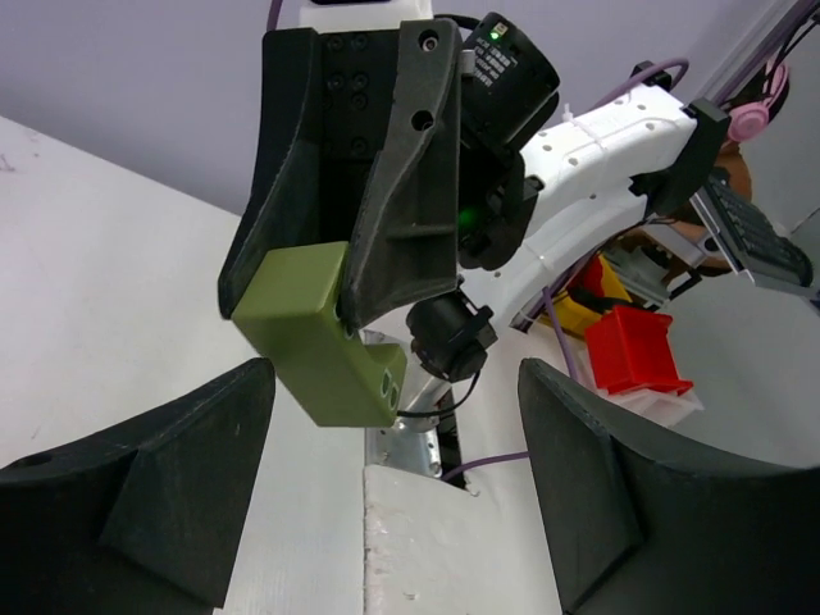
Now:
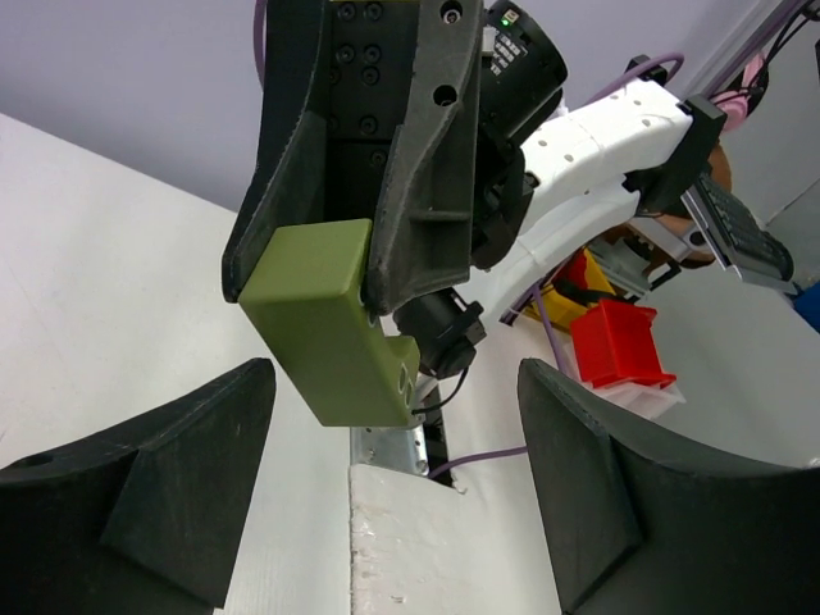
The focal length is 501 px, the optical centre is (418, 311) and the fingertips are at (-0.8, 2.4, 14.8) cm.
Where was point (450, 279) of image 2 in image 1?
[435, 289]
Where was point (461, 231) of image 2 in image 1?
[447, 243]
